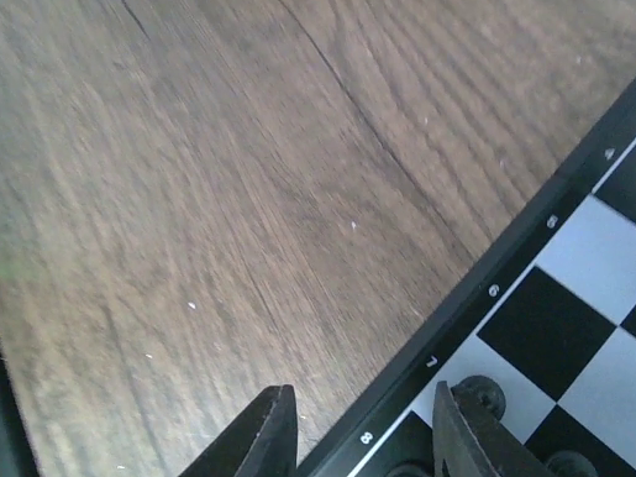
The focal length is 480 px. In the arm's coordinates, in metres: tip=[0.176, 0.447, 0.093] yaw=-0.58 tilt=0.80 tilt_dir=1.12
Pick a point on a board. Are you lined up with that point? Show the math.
Board: pixel (606, 312)
Spot straight below the gripper: (389, 416)
Error right in the image ~ 0.071 m
Error up in the image ~ 0.031 m
Image right, in the arm's axes = (cos(yaw), sin(yaw)) = (cos(-0.58), sin(-0.58)) = (0.836, -0.548)
Image up, in the arm's axes = (-sin(yaw), cos(yaw)) = (0.548, 0.836)
Move = error right * image right + error up * image up = 0.071 * (0.836, -0.548) + 0.031 * (0.548, 0.836) = (0.076, -0.013) m
Goal = tip + move = (0.176, 0.447) + (0.076, -0.013) = (0.252, 0.434) m
Distance to move = sqrt(0.076**2 + (-0.013)**2) = 0.077 m
Lined up (within 0.02 m)? 0.077 >= 0.02, so no
